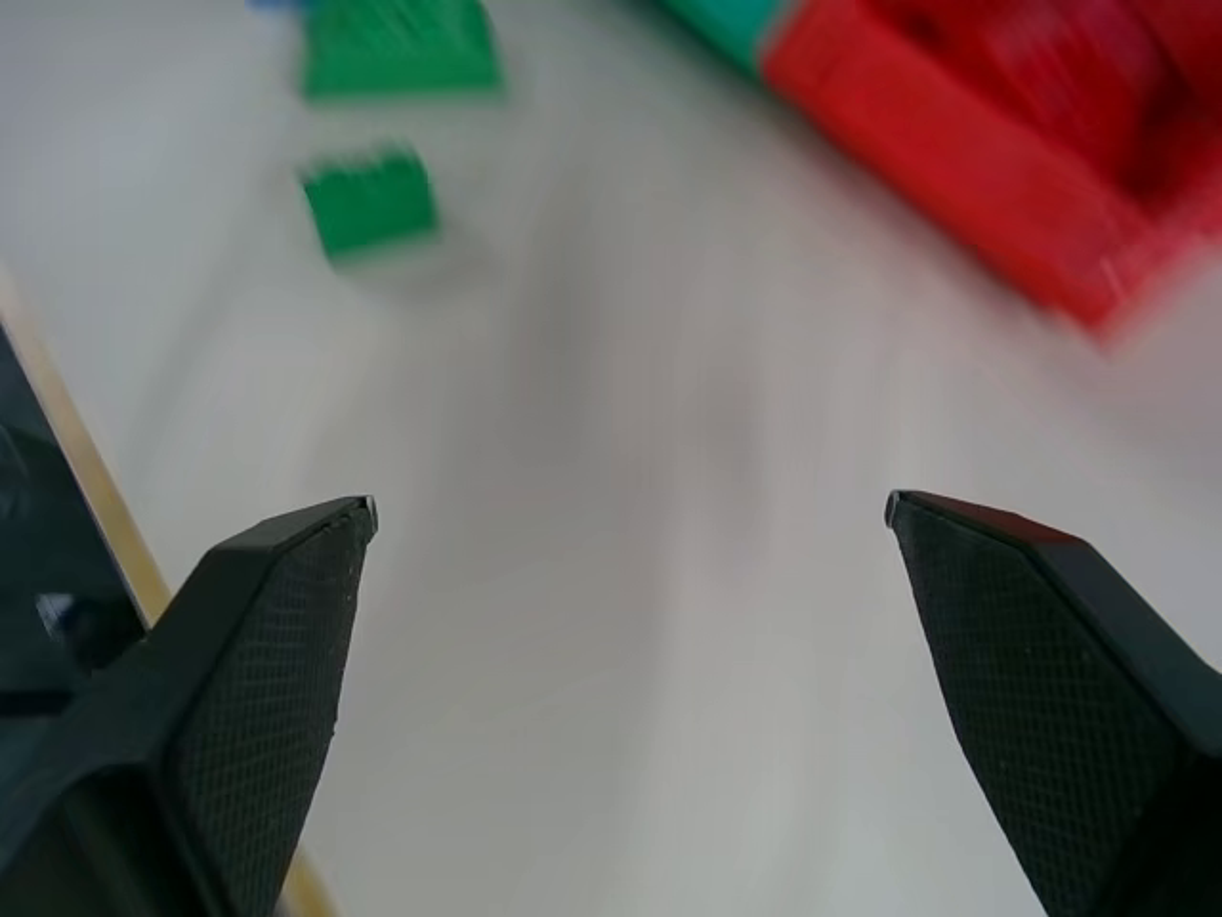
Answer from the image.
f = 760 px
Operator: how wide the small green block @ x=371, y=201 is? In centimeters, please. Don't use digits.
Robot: three centimetres
